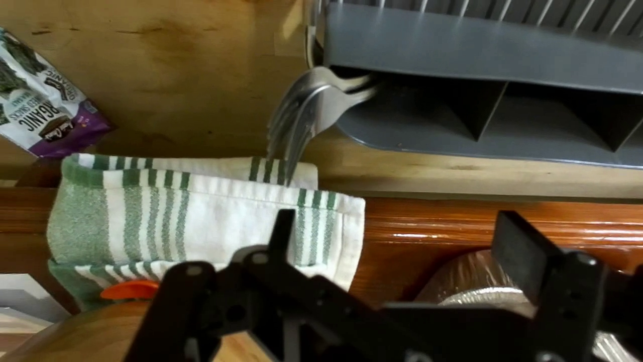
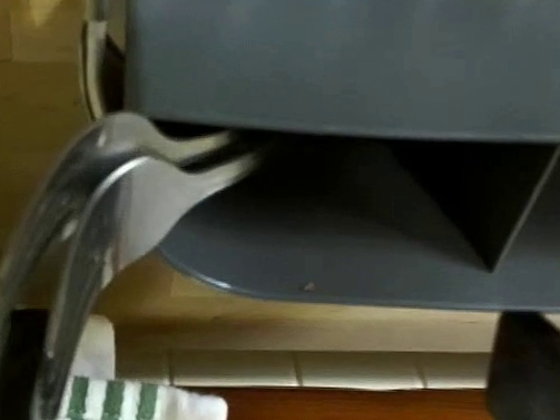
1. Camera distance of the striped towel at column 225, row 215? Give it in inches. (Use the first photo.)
That's 11.2 in.
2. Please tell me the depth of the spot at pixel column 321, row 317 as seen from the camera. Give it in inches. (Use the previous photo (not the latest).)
Approximately 3.3 in.
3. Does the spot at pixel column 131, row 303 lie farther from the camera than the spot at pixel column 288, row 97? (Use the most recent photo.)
yes
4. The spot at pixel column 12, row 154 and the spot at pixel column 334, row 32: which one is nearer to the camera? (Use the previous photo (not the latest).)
The spot at pixel column 334, row 32 is closest.
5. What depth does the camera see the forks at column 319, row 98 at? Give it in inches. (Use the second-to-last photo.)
Close to 7.3 in.
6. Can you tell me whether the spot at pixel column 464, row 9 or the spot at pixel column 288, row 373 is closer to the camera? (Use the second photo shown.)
The nearer one is the spot at pixel column 464, row 9.
